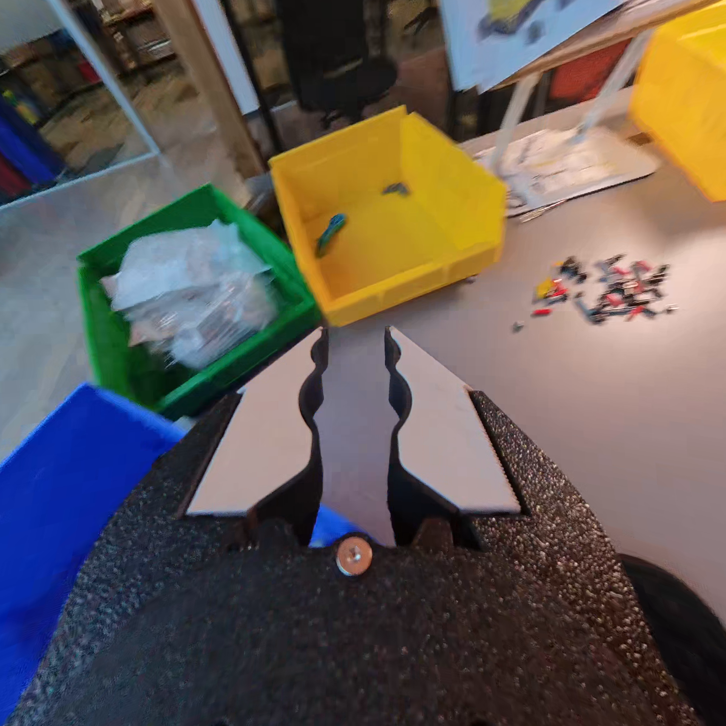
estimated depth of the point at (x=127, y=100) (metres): 2.80
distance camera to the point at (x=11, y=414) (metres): 1.50
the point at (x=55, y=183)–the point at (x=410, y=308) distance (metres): 4.97
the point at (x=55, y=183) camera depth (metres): 3.37
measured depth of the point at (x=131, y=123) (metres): 3.94
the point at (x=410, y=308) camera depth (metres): 0.37
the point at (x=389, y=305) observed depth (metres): 0.36
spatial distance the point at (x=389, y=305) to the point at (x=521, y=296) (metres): 0.15
